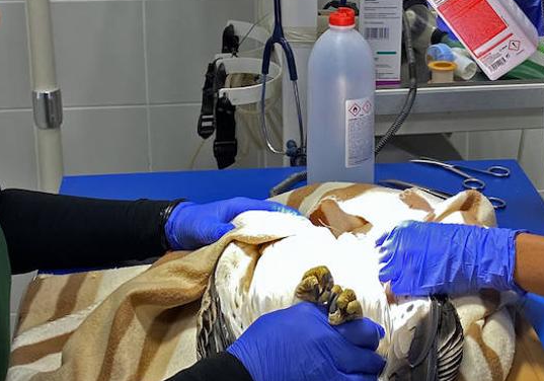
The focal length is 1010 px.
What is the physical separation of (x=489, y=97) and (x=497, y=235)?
2.31 ft

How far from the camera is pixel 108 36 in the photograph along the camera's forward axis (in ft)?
7.39

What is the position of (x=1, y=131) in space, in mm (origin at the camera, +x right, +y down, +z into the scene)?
(-612, -135, 2300)

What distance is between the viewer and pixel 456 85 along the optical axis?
5.85 feet

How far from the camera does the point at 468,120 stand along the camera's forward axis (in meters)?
1.80

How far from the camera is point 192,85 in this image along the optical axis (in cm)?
231

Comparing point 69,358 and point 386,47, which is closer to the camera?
point 69,358

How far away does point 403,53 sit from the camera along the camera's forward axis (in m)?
1.89

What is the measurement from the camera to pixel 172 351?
1.11 metres

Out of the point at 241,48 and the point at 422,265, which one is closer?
the point at 422,265

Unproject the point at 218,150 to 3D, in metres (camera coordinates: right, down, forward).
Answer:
(-0.10, -0.07, 1.87)

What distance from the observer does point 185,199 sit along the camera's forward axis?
1498 mm

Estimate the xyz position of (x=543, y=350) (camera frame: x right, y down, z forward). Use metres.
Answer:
(0.30, 0.18, 1.14)

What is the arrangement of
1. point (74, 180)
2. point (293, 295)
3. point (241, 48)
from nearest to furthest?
point (293, 295) < point (74, 180) < point (241, 48)

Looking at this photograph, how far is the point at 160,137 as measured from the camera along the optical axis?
2.36 m

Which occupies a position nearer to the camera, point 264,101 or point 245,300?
point 245,300

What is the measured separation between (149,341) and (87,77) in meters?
1.27

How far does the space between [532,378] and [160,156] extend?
4.67 feet

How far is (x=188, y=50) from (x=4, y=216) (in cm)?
100

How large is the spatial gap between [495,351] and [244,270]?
0.28 metres

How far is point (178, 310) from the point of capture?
1164 millimetres

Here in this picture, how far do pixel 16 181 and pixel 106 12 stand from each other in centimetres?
46

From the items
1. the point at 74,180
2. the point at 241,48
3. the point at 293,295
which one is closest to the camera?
the point at 293,295
